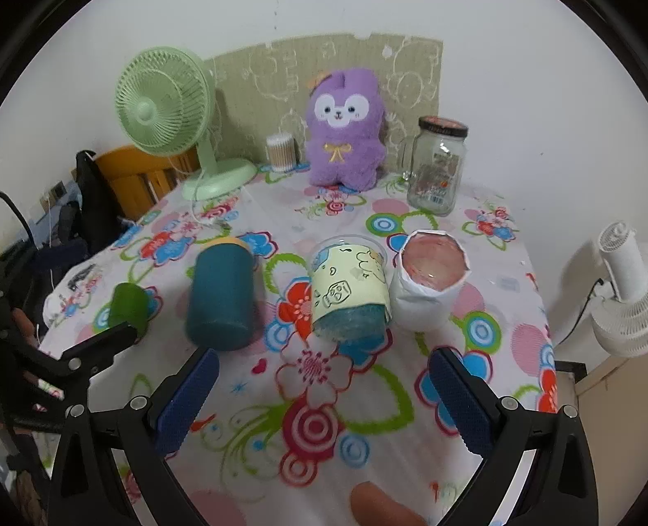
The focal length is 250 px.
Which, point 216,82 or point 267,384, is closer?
point 267,384

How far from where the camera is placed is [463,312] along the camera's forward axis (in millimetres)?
232

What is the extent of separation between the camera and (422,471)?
130 millimetres

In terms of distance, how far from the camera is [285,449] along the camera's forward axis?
0.501ft

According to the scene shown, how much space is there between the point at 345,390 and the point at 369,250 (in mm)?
119

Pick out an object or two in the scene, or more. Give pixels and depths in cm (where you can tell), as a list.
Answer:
- small green cup [128, 304]: 21.4 cm
- white paper-wrapped cup [428, 284]: 18.5 cm
- clear plastic cup [350, 292]
- teal cup [221, 296]: 20.3 cm

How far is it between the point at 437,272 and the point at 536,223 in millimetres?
469

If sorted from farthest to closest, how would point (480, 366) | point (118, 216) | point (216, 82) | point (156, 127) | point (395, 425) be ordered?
point (118, 216) → point (216, 82) → point (156, 127) → point (480, 366) → point (395, 425)

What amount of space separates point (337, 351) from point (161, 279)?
0.256m

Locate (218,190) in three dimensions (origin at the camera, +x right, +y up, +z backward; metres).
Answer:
(-0.205, 0.144, -0.450)

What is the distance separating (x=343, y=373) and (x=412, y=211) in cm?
27.1

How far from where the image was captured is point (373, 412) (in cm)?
17.2

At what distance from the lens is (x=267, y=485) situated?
130 mm

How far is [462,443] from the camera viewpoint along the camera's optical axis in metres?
0.140

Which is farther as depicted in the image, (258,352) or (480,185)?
(480,185)

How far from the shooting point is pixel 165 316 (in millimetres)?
251

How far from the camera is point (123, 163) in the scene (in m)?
0.620

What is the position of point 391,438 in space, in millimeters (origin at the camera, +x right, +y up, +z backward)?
(52, -133, -154)
